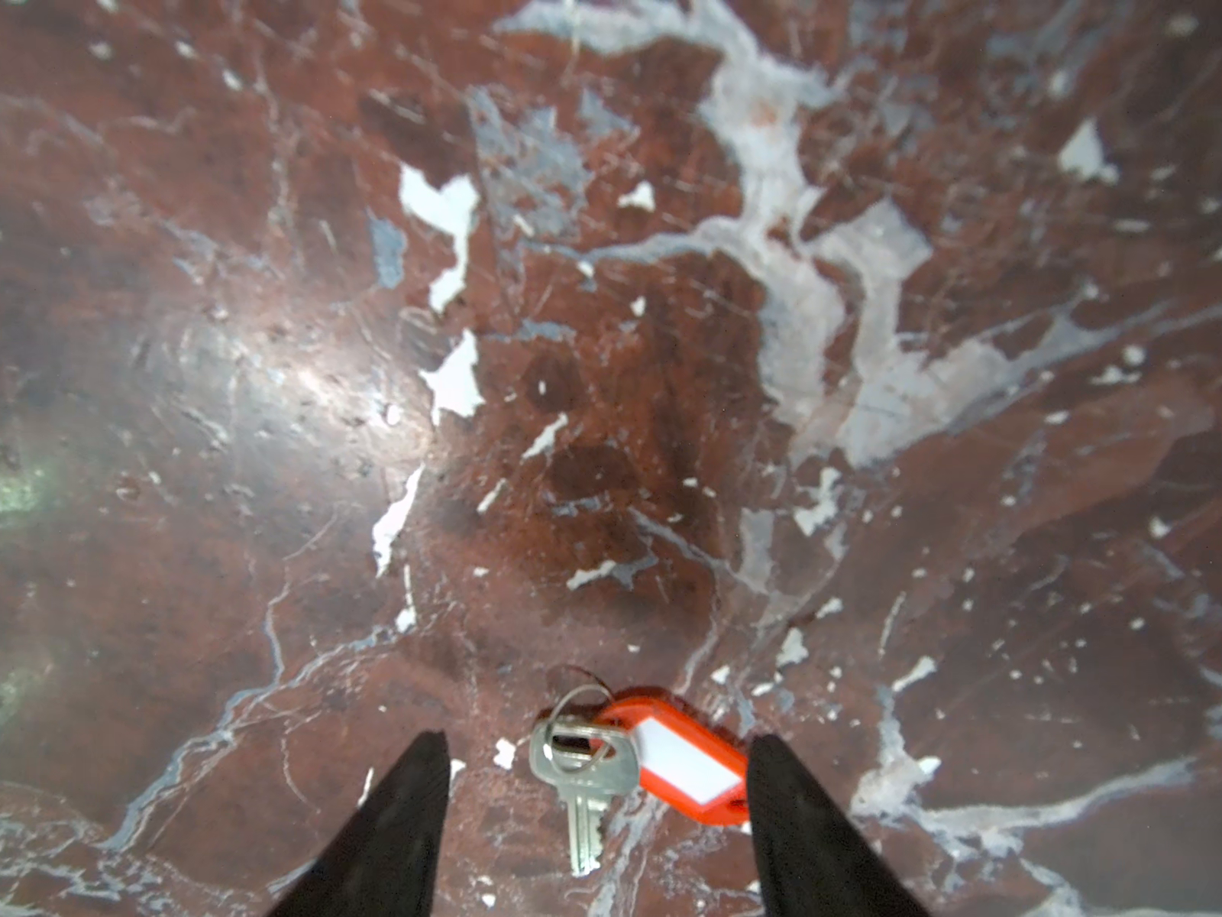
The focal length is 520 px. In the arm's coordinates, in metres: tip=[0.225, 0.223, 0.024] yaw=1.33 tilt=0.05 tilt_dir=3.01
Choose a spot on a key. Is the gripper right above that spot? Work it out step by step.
Key: pixel (587, 778)
Where the gripper would land: (586, 683)
Gap right in the image ~ 0.001 m
Gap up in the image ~ -0.024 m
Image right, in the arm's axes = (cos(yaw), sin(yaw)) = (cos(1.33), sin(1.33)) = (0.238, 0.971)
Image up, in the arm's axes = (-sin(yaw), cos(yaw)) = (-0.971, 0.238)
Move = gap right * image right + gap up * image up = 0.001 * (0.238, 0.971) + (-0.024) * (-0.971, 0.238) = (0.024, -0.005) m
Target = tip + move = (0.225, 0.223) + (0.024, -0.005) = (0.249, 0.218) m
Length of the move = sqrt(0.024**2 + (-0.005)**2) = 0.025 m
Lined up (within 0.02 m)? 0.025 >= 0.02, so no
